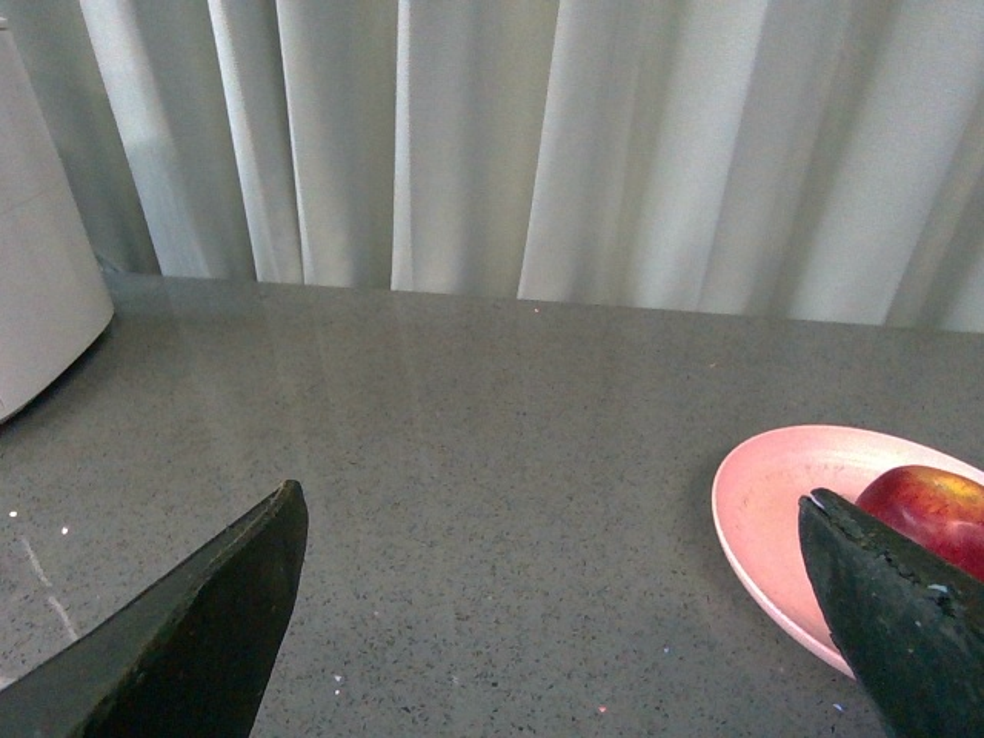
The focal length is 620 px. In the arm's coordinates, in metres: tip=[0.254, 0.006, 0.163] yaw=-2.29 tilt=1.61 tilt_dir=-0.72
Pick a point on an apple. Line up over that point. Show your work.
Apple: at (934, 506)
Going straight down, the gripper lands: below the picture
Gap right in the picture ≈ 0.245 m
Gap up in the picture ≈ 0.186 m
Picture right, in the arm's axes = (cos(yaw), sin(yaw)) = (cos(-2.29), sin(-2.29)) = (-0.659, -0.752)
Picture up, in the arm's axes = (-sin(yaw), cos(yaw)) = (0.752, -0.659)
Move = gap right × picture right + gap up × picture up = 0.245 × (-0.659, -0.752) + 0.186 × (0.752, -0.659) = (-0.022, -0.307) m
Goal = tip + move = (0.254, 0.006) + (-0.022, -0.307) = (0.232, -0.301) m
Distance to move = √((-0.022)² + (-0.307)²) = 0.308 m
Lined up already (within 0.02 m)? 0.308 ≥ 0.02, so no
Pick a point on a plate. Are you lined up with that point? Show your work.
Plate: at (763, 477)
Going straight down, the gripper lands: below the picture
Gap right in the picture ≈ 0.203 m
Gap up in the picture ≈ 0.288 m
Picture right, in the arm's axes = (cos(yaw), sin(yaw)) = (cos(-2.29), sin(-2.29)) = (-0.659, -0.752)
Picture up, in the arm's axes = (-sin(yaw), cos(yaw)) = (0.752, -0.659)
Move = gap right × picture right + gap up × picture up = 0.203 × (-0.659, -0.752) + 0.288 × (0.752, -0.659) = (0.083, -0.342) m
Goal = tip + move = (0.254, 0.006) + (0.083, -0.342) = (0.337, -0.336) m
Distance to move = √(0.083² + (-0.342)²) = 0.352 m
Lined up (within 0.02 m)? 0.352 ≥ 0.02, so no
